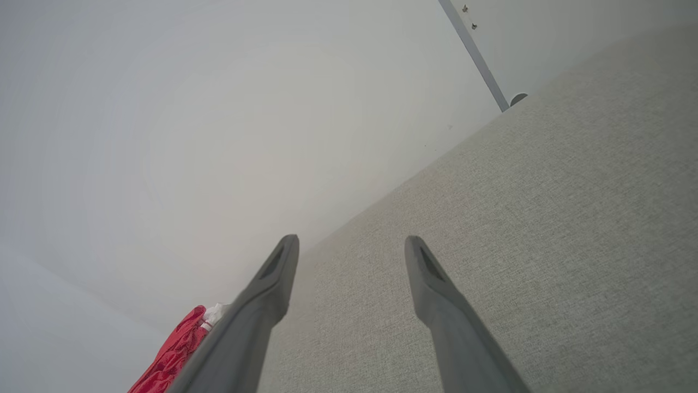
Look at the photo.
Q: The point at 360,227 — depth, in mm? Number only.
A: 415
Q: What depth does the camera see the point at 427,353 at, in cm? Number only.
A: 20.1
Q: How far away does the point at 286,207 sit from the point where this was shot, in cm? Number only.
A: 69.0
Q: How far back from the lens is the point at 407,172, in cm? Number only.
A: 63.8
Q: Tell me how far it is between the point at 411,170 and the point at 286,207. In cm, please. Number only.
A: 32.4
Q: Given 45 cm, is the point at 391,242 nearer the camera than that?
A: Yes
